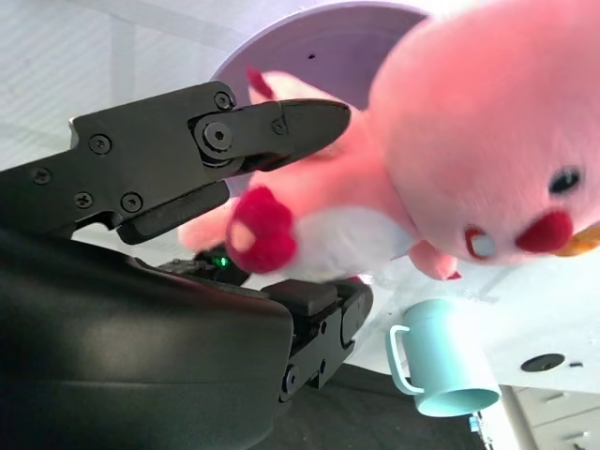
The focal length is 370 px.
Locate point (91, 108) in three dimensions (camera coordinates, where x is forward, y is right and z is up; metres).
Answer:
(0.224, -0.129, 0.073)

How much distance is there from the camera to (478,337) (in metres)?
0.46

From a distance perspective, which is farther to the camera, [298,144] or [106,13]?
[106,13]

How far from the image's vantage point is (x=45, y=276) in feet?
0.17

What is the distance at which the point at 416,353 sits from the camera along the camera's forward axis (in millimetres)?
370

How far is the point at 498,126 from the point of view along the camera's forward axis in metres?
0.09

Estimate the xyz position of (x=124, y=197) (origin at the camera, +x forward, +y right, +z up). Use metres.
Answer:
(0.070, -0.034, 0.006)

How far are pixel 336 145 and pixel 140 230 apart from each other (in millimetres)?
62

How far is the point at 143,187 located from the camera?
0.07 m

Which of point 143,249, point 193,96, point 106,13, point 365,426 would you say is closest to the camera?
point 193,96

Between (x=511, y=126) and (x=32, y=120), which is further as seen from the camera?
(x=32, y=120)

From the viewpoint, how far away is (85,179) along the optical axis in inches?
2.59

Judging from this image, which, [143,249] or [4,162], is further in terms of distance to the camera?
[143,249]

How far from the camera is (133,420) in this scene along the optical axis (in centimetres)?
5.9

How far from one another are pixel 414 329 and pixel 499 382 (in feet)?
0.95

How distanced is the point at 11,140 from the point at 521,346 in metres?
0.58

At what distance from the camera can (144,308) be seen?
0.199ft

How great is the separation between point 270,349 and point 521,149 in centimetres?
7.4

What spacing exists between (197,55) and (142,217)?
0.535 ft

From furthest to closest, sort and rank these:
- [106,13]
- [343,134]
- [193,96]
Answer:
[106,13]
[343,134]
[193,96]

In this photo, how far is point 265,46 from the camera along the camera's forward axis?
18.4 centimetres

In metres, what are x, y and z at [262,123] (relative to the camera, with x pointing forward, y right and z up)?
(0.090, -0.010, 0.025)

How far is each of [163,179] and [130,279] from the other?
2.3 cm
